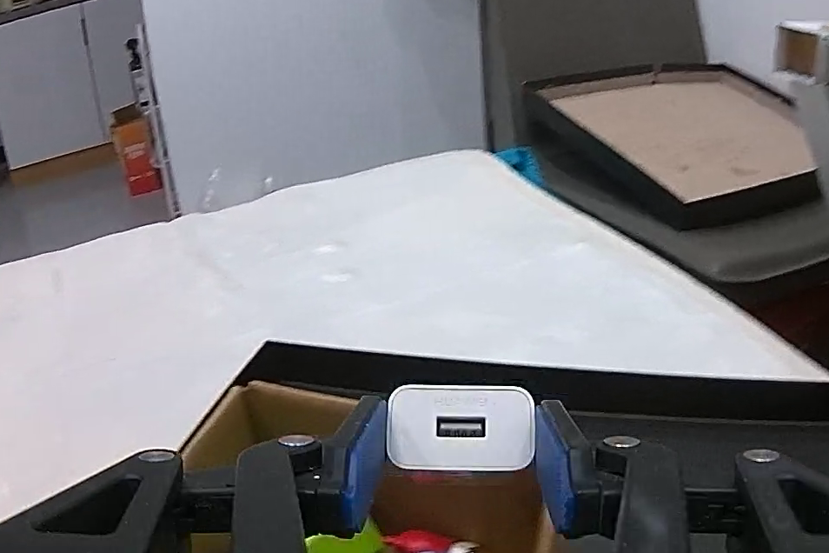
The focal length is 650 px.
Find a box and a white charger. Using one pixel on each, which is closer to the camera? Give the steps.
Box: at (702, 144), depth ≈ 81.1 cm
White charger: at (436, 427), depth ≈ 12.9 cm
Compare the depths: 12.9 < 81.1
Answer: white charger
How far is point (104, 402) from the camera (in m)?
0.431
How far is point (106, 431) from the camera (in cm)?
40.4
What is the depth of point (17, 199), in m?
2.208
